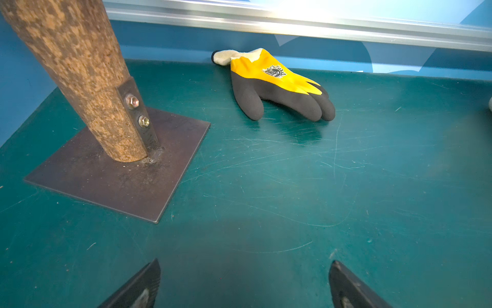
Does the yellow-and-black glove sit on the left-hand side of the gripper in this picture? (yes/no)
no
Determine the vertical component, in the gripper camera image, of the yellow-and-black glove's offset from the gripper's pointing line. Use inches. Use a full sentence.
From the hand camera's perspective, the yellow-and-black glove is offset from the gripper centerline by 3.1 inches up.
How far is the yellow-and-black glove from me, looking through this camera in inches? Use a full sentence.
The estimated depth of the yellow-and-black glove from the camera is 10.1 inches.
